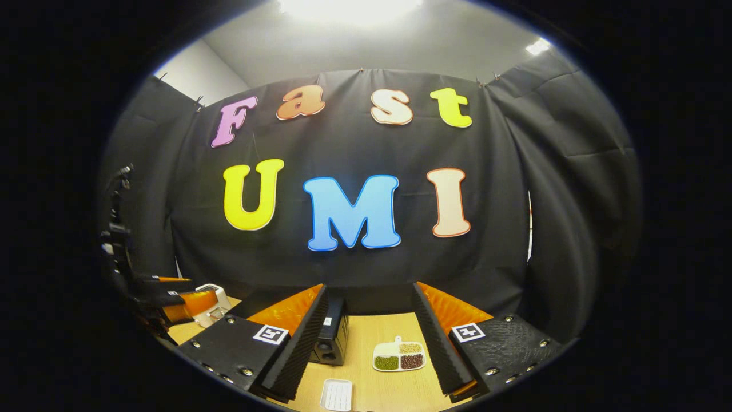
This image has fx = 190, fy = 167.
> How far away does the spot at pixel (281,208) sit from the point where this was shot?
61.7 centimeters.
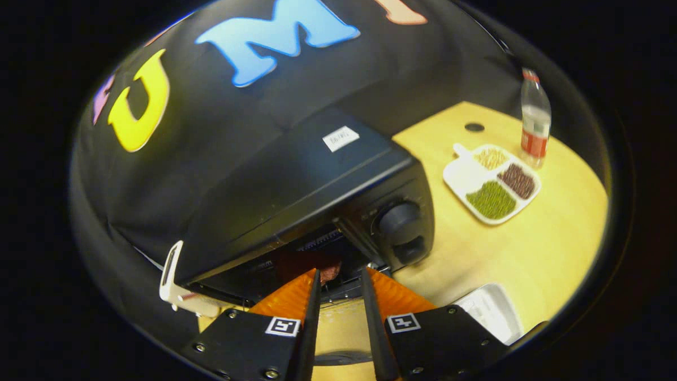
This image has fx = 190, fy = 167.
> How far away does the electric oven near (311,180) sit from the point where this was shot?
13.8 centimeters.
